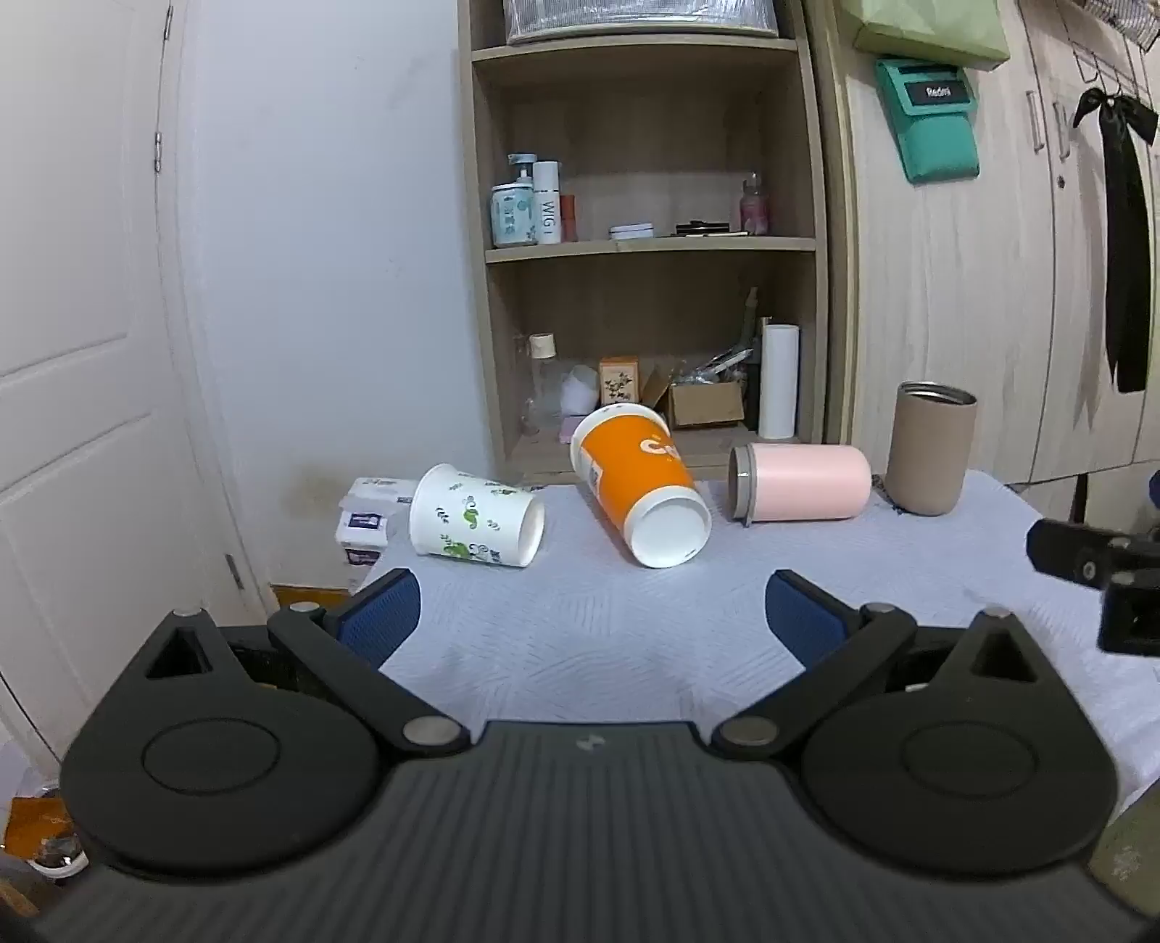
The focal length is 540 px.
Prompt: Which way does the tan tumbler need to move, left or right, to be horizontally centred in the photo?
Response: Left.

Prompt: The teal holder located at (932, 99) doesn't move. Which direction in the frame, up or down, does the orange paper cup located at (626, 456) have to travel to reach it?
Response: Up.

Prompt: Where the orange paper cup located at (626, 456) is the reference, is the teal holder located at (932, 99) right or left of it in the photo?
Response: Right.

